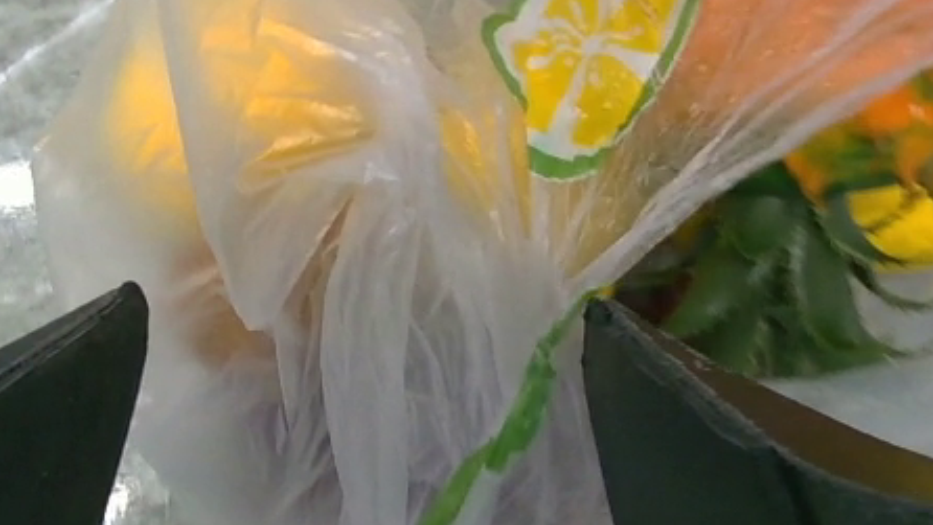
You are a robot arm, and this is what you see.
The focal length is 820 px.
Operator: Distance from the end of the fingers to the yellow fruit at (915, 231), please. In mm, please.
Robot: Roughly 164 mm.
